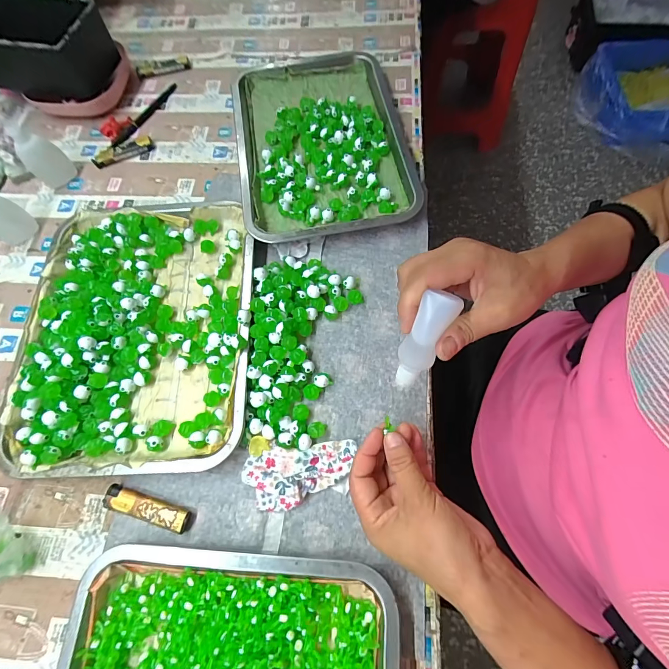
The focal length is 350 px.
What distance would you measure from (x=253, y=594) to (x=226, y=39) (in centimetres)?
70.3

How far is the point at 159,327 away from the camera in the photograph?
385 millimetres

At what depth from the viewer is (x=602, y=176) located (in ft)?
3.67

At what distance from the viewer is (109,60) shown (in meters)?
0.48

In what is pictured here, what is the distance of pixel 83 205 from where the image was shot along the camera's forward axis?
1.483ft

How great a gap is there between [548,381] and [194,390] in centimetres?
35.3

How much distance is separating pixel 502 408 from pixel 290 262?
278mm

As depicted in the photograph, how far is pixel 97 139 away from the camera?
0.48m

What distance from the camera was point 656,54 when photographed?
1.09 m

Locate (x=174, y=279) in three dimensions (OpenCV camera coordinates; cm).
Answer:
(-18.6, -6.5, 41.1)

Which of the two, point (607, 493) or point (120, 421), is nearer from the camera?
point (607, 493)

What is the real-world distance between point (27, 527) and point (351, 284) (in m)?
0.38

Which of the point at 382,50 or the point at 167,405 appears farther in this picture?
the point at 382,50

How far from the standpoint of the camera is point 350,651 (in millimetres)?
275

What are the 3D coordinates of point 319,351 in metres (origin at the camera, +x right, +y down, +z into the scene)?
(-0.015, 0.018, 0.374)

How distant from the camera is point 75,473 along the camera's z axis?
326 millimetres

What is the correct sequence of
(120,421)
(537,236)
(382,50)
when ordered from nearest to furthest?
1. (120,421)
2. (382,50)
3. (537,236)

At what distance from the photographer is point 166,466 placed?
0.32 meters

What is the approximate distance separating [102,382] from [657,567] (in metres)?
0.43

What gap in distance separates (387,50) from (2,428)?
630mm

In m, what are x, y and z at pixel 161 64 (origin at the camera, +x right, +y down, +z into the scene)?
(-0.258, -0.405, 0.519)

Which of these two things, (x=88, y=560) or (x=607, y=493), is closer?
(x=607, y=493)

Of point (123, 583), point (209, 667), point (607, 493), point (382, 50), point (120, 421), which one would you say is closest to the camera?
point (607, 493)
